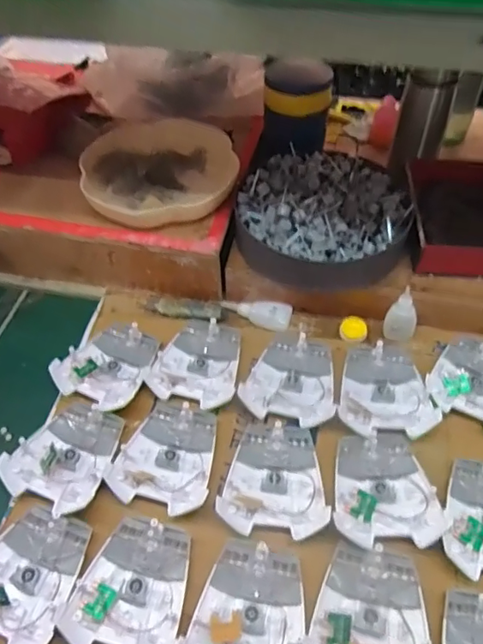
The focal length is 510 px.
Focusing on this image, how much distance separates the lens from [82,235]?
625mm

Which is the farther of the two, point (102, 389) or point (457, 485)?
point (102, 389)

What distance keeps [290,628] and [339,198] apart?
46.9 centimetres

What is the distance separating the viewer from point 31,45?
1108 mm

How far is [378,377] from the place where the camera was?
1.874ft

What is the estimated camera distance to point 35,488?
0.490 meters

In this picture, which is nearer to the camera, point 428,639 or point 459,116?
point 428,639

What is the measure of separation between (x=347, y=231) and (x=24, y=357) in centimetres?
41.6

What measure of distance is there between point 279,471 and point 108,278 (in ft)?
1.075

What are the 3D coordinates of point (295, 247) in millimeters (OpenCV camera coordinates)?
(61, -84, 581)

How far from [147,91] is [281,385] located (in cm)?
49.8

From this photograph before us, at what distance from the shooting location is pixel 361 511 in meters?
0.472

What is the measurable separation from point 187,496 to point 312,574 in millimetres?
130

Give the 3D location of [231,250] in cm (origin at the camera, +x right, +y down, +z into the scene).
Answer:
(-1.2, -8.9, 63.5)

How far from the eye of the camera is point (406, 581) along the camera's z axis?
0.439 metres

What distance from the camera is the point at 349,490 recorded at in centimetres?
47.9

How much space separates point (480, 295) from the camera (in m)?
0.595

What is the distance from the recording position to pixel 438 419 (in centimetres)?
51.7

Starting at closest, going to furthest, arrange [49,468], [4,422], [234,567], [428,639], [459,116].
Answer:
1. [428,639]
2. [234,567]
3. [49,468]
4. [4,422]
5. [459,116]

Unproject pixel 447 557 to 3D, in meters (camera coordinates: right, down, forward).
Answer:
(0.178, 0.204, 0.442)

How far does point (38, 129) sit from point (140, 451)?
469 mm

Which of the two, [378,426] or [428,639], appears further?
[378,426]

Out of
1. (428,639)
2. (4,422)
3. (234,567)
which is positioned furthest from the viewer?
(4,422)
